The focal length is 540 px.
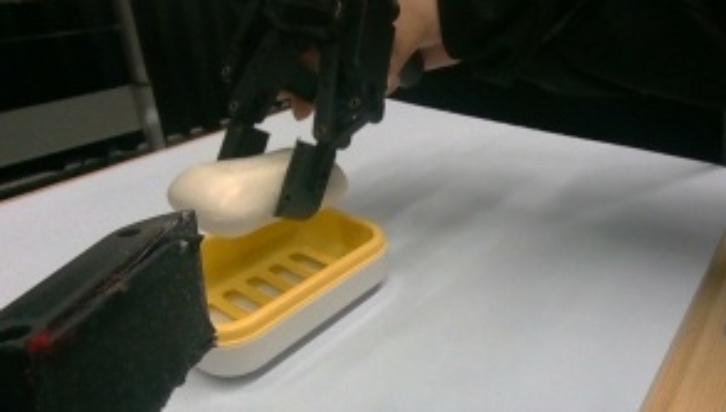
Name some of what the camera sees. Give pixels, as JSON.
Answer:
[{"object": "yellow soap dish", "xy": [295, 277]}]

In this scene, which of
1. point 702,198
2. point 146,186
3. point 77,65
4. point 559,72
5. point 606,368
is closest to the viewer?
point 606,368

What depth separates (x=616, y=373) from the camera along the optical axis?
259 millimetres

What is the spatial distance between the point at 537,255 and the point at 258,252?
18.8 cm

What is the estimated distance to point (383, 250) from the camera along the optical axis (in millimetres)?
323

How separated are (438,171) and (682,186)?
0.217m

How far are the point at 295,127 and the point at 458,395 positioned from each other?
0.443 metres

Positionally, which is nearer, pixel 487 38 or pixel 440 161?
pixel 487 38

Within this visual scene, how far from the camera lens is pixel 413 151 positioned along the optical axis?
1.800 feet

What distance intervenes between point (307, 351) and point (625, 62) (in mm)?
244

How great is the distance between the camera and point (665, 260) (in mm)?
343

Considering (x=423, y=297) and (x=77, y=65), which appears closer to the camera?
(x=423, y=297)

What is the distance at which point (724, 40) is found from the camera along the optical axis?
269 millimetres

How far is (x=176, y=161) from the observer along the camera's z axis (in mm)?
558

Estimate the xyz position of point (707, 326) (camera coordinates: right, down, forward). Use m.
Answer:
(0.212, 0.074, 0.307)

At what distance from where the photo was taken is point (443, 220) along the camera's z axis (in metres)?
0.416

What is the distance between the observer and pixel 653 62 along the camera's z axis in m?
0.293

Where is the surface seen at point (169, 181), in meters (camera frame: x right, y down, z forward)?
(-0.178, -0.023, 0.516)
